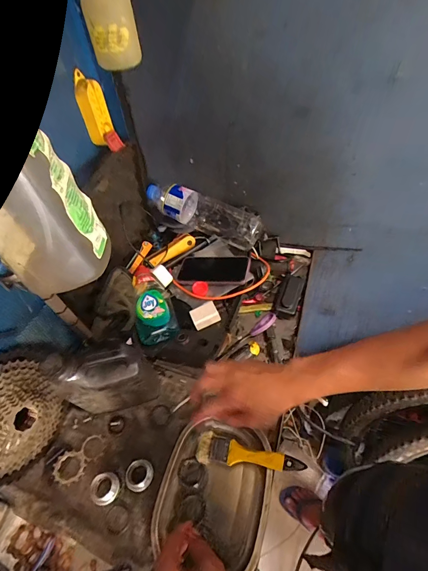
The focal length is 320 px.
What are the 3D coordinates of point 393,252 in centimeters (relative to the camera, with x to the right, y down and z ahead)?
(41.9, -7.6, 73.6)

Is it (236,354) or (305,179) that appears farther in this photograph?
(305,179)

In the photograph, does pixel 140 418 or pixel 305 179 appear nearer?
pixel 140 418

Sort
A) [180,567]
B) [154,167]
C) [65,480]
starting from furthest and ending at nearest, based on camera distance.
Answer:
1. [154,167]
2. [65,480]
3. [180,567]

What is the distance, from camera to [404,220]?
26.11 inches

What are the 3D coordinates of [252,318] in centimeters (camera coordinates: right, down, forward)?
(8.4, 7.1, 69.0)

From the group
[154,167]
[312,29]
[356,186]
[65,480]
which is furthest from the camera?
[154,167]

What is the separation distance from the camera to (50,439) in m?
0.534

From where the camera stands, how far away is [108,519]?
478 mm

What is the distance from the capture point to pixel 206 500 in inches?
18.77

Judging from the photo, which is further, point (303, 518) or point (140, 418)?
point (303, 518)

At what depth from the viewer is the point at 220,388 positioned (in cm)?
44.8

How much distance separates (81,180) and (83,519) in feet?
1.925

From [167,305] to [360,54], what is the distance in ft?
1.596

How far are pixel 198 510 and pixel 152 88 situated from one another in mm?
756

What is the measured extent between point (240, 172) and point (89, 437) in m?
0.601

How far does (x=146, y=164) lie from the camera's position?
0.750 m

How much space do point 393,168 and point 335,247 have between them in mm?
217

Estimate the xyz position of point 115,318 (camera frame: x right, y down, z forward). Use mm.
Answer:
(-187, 62, 599)

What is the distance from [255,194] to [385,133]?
14.16 inches

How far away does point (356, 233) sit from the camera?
28.61 inches

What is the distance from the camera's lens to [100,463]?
524 mm

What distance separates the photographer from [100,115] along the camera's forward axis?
1.868 ft
